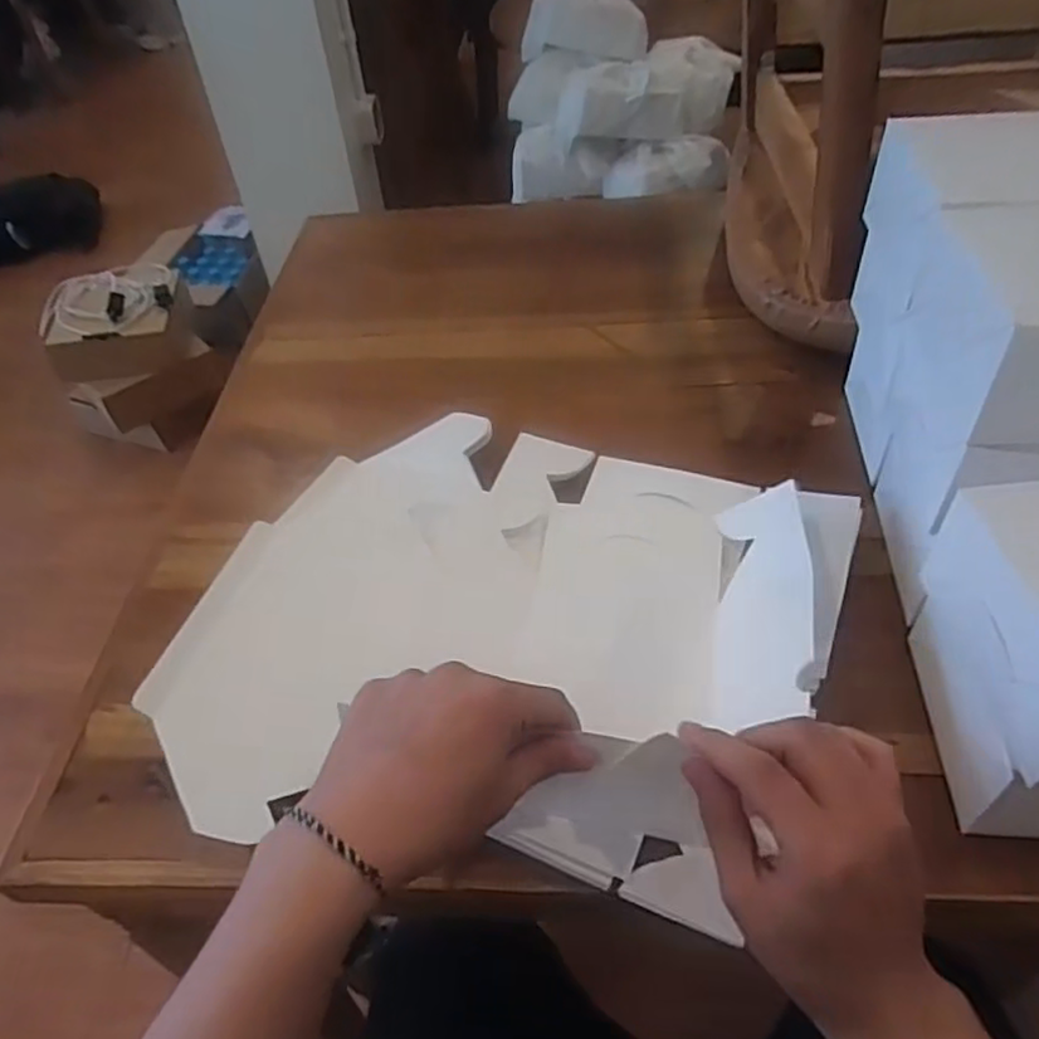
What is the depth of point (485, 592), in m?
0.47
